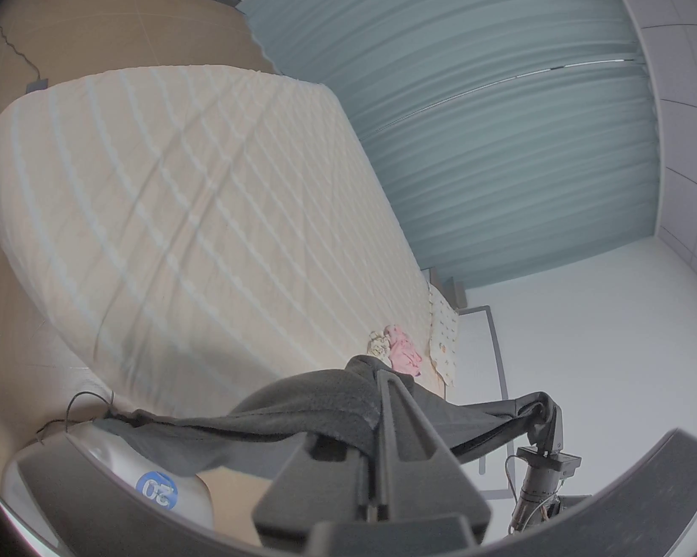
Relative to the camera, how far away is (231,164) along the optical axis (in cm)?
42.2

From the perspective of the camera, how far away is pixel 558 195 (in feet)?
3.946

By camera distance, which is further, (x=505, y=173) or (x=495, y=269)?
(x=495, y=269)

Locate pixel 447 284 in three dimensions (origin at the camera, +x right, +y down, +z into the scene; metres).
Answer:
(0.998, 0.073, 2.085)

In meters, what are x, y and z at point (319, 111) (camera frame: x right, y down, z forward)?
(-0.146, -0.758, 0.842)

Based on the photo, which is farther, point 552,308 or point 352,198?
point 552,308

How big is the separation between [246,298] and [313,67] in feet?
5.733

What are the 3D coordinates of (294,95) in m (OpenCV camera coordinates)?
(-0.229, -0.707, 0.684)

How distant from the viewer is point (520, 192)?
4.339 feet

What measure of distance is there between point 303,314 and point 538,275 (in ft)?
7.202

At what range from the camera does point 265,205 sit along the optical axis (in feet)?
1.623

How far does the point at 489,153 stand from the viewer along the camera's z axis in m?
1.235

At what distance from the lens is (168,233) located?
0.299 metres

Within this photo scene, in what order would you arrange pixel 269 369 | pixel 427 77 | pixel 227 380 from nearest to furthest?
pixel 227 380
pixel 269 369
pixel 427 77

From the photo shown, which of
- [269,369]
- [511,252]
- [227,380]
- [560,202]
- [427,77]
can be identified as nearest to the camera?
[227,380]

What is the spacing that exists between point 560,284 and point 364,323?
1.920m

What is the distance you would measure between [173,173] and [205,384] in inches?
14.26

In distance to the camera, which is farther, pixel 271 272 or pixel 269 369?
pixel 271 272

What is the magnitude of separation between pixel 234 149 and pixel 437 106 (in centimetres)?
141.6

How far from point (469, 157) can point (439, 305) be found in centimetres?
112.9

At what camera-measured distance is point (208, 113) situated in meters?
0.375

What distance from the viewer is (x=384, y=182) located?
1.635 m

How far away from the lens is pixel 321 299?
23.64 inches
